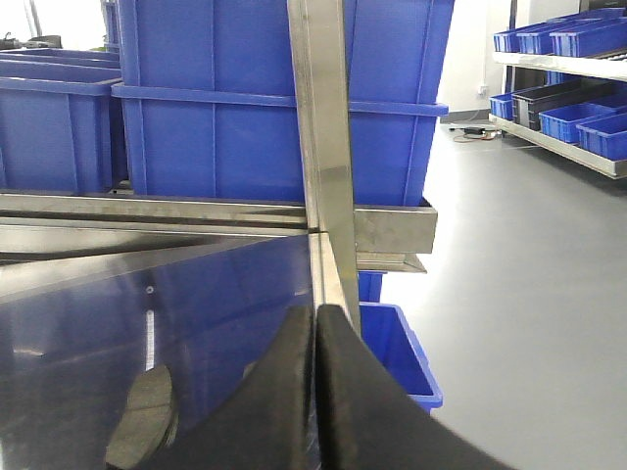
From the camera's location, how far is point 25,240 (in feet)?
2.111

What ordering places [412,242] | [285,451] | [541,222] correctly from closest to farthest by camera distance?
1. [285,451]
2. [412,242]
3. [541,222]

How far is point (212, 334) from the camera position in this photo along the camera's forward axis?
0.439 meters

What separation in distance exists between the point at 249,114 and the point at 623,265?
6.953 feet

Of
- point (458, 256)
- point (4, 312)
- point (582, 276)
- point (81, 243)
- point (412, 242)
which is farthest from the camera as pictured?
point (458, 256)

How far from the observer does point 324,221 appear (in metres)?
0.647

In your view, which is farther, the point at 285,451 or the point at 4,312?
the point at 4,312

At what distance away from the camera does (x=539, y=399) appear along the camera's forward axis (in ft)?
4.753

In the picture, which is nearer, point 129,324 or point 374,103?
point 129,324

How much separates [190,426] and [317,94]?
39.6 cm

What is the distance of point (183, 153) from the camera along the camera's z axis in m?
0.701

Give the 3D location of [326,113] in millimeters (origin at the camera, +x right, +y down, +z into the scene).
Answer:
(16, -133, 594)

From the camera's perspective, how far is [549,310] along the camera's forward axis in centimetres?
187.2

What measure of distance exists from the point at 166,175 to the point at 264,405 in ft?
2.219

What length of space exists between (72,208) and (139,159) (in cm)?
11.2

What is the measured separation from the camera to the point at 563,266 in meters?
2.201

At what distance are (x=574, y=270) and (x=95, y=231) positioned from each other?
2.097 m

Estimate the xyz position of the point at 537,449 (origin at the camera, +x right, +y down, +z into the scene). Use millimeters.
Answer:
(589, 603, 1286)

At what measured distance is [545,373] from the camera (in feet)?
5.079

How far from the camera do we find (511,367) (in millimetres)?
1584

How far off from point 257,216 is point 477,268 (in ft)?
5.806

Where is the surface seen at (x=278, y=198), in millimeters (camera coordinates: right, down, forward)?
(-52, -35, 732)

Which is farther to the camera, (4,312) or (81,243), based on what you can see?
(81,243)
